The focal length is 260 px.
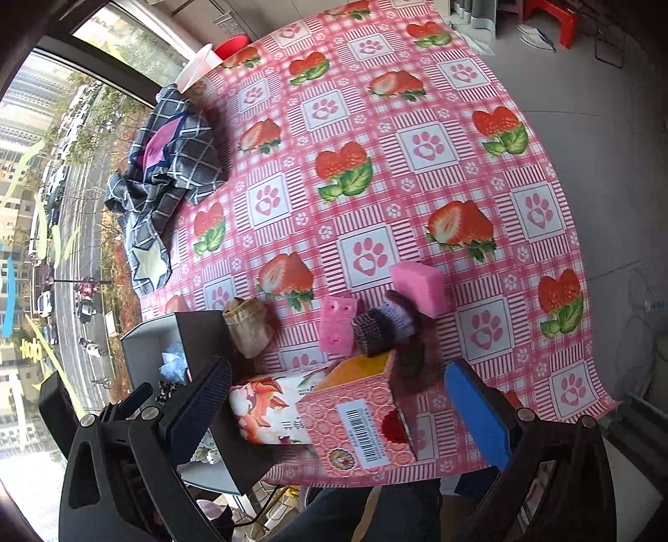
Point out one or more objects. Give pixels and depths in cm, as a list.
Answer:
- pink carton (359,421): 16.6 cm
- rolled sock (384,325): 25.7 cm
- bench (439,84): 28.5 cm

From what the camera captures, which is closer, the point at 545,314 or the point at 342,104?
the point at 545,314

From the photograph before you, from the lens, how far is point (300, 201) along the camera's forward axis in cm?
34.5

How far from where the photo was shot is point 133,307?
7.242 ft

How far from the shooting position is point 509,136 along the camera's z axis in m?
0.256

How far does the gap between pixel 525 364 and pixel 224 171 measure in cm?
55.1

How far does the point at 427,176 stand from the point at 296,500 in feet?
3.828

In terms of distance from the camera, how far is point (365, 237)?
320 millimetres

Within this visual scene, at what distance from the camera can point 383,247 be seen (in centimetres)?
31.3

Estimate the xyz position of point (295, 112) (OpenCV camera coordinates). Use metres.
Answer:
(-0.069, -0.286, 0.353)

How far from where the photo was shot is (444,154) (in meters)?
0.290

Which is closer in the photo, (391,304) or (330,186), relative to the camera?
(391,304)

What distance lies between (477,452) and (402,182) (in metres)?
0.364

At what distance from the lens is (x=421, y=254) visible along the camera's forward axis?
0.981 ft

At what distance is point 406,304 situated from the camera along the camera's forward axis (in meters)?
0.254

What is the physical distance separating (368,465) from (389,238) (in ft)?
0.820

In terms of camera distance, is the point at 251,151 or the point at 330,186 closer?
the point at 330,186

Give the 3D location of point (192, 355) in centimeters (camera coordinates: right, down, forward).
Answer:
(-19.0, 9.3, 29.2)
